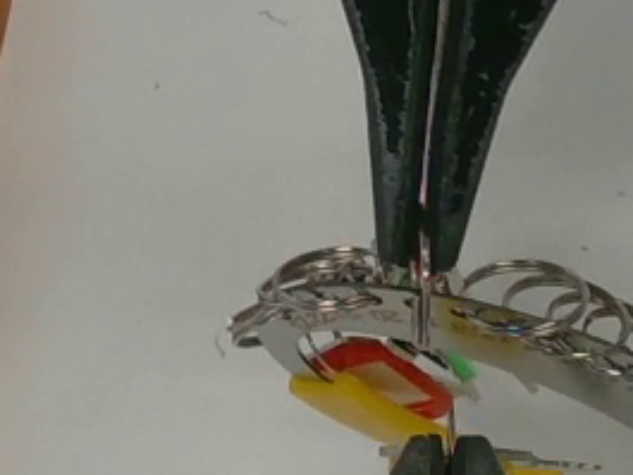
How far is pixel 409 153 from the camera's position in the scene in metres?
0.13

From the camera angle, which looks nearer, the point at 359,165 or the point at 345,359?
the point at 345,359

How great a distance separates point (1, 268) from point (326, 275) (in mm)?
299

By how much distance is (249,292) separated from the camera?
0.34m

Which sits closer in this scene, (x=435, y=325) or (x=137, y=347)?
(x=435, y=325)

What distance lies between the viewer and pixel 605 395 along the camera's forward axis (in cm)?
15.9

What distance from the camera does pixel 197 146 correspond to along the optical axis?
15.05 inches

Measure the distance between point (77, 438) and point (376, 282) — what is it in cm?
24.5

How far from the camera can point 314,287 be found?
150 mm

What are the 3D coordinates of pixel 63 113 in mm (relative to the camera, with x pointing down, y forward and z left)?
(-53, 433, 108)

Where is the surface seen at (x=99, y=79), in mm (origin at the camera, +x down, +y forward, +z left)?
(-67, 428, 92)

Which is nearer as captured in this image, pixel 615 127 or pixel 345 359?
pixel 345 359

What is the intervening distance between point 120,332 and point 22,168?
0.11 m

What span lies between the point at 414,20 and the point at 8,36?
0.40 meters

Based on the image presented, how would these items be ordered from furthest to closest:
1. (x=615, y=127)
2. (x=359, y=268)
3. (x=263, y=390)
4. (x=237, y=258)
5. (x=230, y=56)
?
(x=230, y=56) → (x=237, y=258) → (x=263, y=390) → (x=615, y=127) → (x=359, y=268)

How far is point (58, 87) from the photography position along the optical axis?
1.444 ft

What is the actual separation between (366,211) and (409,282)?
182 millimetres

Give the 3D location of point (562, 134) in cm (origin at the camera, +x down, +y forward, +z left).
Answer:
(-3.3, 29.9, -8.0)

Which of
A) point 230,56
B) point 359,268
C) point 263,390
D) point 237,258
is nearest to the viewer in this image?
point 359,268

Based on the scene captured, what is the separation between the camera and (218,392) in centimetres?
33.4

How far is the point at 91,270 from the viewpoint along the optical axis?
1.272ft

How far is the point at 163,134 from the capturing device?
0.40m

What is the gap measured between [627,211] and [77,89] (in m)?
0.26
